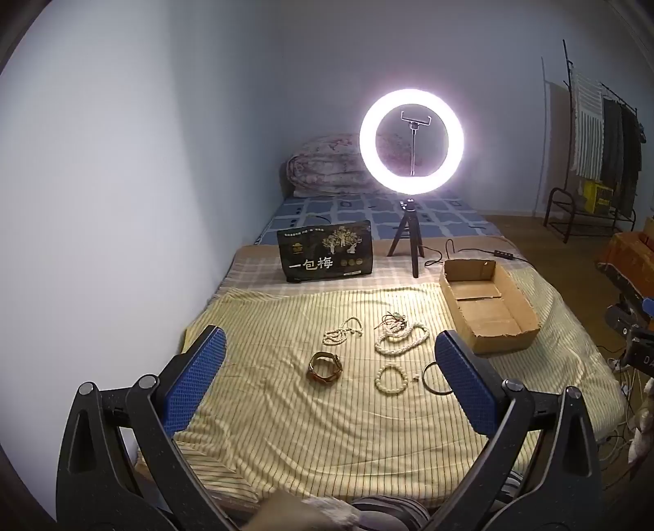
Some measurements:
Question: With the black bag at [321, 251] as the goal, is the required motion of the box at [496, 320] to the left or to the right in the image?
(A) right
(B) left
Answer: B

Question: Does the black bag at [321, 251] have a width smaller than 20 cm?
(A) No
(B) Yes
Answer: B

